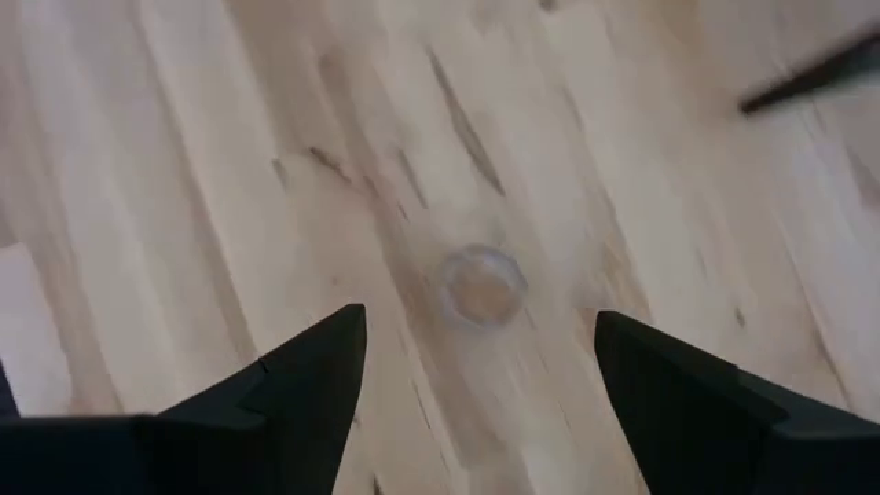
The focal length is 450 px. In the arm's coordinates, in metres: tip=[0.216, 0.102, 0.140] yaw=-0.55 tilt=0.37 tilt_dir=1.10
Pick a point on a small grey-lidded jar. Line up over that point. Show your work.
Small grey-lidded jar: at (480, 286)
Where the gripper would land: (468, 286)
Offset right in the picture ~ 0.007 m
Offset up in the picture ~ 0.000 m
Picture right, in the arm's axes = (cos(yaw), sin(yaw)) = (cos(-0.55), sin(-0.55)) = (0.853, -0.523)
Picture up, in the arm's axes = (-sin(yaw), cos(yaw)) = (0.523, 0.853)
Move = offset right * picture right + offset up * picture up = 0.007 * (0.853, -0.523) + 0.000 * (0.523, 0.853) = (0.006, -0.004) m
Target = tip + move = (0.216, 0.102) + (0.006, -0.004) = (0.222, 0.098) m
Distance to move = sqrt(0.006**2 + (-0.004)**2) = 0.007 m
Lined up to begin with (within 0.02 m)? 0.007 < 0.02, so yes
